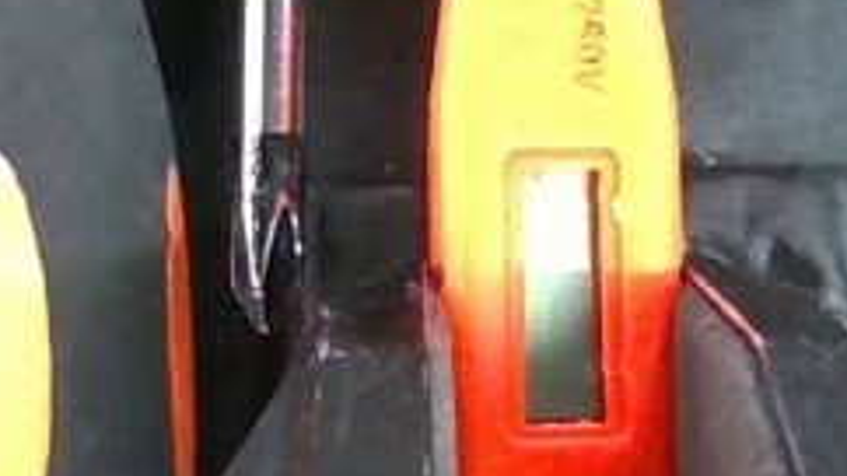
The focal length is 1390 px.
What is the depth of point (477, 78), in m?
0.093
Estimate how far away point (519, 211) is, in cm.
9.2
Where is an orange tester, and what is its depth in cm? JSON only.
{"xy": [544, 271], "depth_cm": 9.1}
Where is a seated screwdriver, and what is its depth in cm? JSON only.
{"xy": [33, 337], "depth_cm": 10.0}
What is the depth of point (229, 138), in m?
0.109
